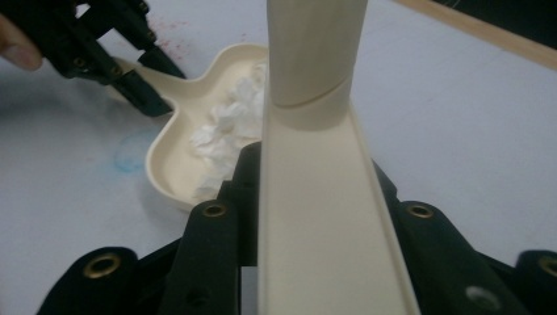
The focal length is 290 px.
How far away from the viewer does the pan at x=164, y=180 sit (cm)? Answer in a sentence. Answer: Looking through the camera, the pan at x=164, y=180 is about 18.9 cm away.
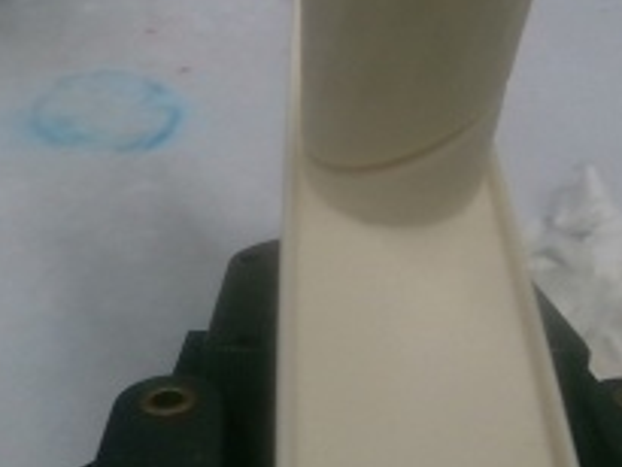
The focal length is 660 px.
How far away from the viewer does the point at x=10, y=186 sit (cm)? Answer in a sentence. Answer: Looking through the camera, the point at x=10, y=186 is about 19.8 cm away.
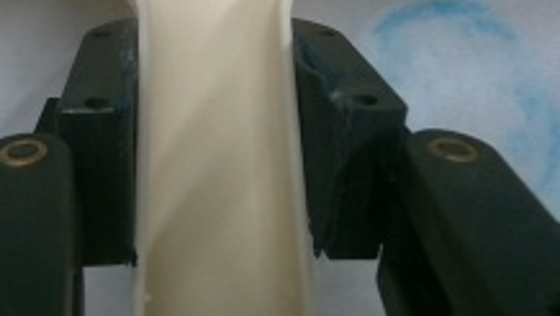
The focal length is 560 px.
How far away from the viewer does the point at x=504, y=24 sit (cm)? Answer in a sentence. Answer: Looking through the camera, the point at x=504, y=24 is about 13.0 cm away.
